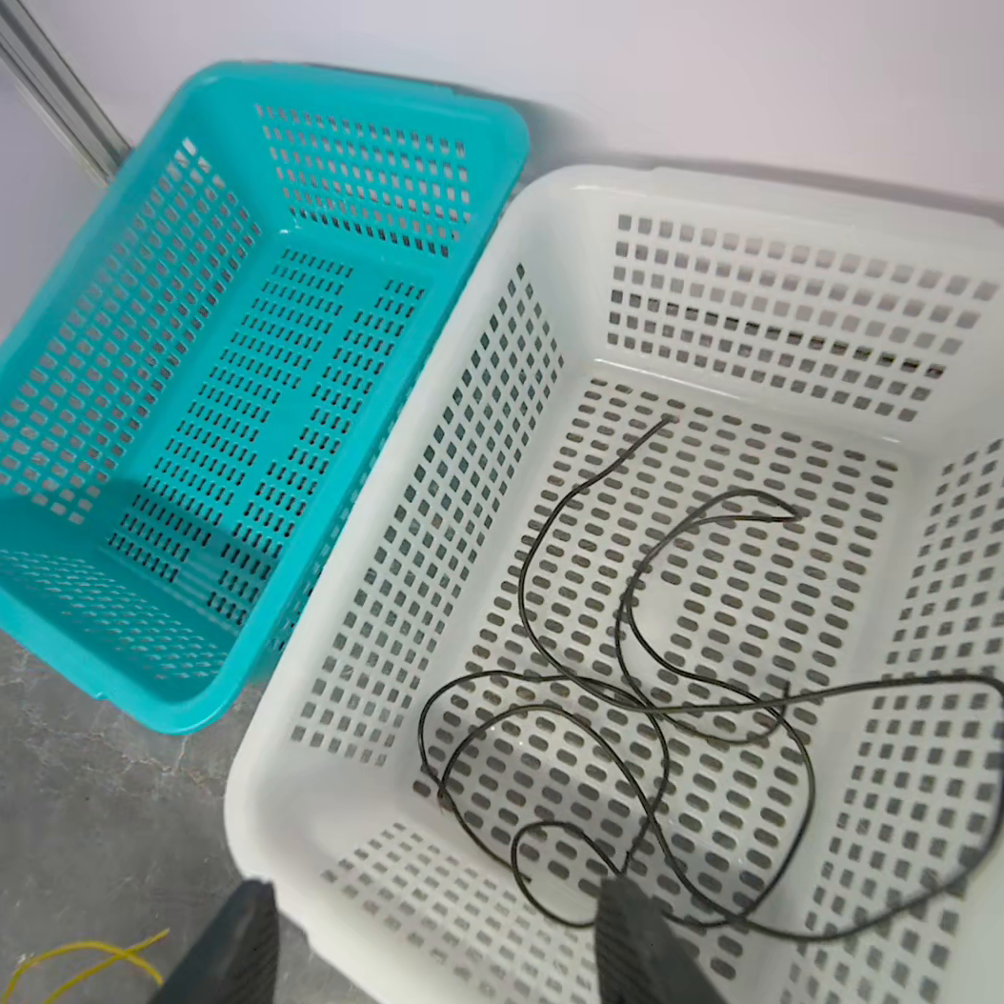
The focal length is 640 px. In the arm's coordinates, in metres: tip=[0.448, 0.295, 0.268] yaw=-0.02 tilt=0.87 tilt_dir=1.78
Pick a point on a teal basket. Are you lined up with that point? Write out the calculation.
Teal basket: at (142, 473)
Going straight down, the gripper lands at: (560, 845)
Offset right in the image ≈ -0.284 m
Offset up in the image ≈ 0.233 m
Image right, in the arm's axes = (cos(yaw), sin(yaw)) = (cos(-0.02), sin(-0.02)) = (1.000, -0.020)
Image up, in the arm's axes = (-sin(yaw), cos(yaw)) = (0.020, 1.000)
Move = offset right × image right + offset up × image up = -0.284 × (1.000, -0.020) + 0.233 × (0.020, 1.000) = (-0.279, 0.239) m
Target = tip + move = (0.448, 0.295) + (-0.279, 0.239) = (0.169, 0.534) m
Length of the move = √((-0.279)² + 0.239²) = 0.367 m
Lined up (within 0.02 m)? 0.367 ≥ 0.02, so no
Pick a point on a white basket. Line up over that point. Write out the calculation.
White basket: at (892, 363)
Going straight down, the gripper lands at: (560, 845)
Offset right in the image ≈ 0.178 m
Offset up in the image ≈ 0.203 m
Image right, in the arm's axes = (cos(yaw), sin(yaw)) = (cos(-0.02), sin(-0.02)) = (1.000, -0.020)
Image up, in the arm's axes = (-sin(yaw), cos(yaw)) = (0.020, 1.000)
Move = offset right × image right + offset up × image up = 0.178 × (1.000, -0.020) + 0.203 × (0.020, 1.000) = (0.182, 0.199) m
Target = tip + move = (0.448, 0.295) + (0.182, 0.199) = (0.630, 0.494) m
Length of the move = √(0.182² + 0.199²) = 0.270 m
Lined up before moving (within 0.02 m)? 0.270 ≥ 0.02, so no
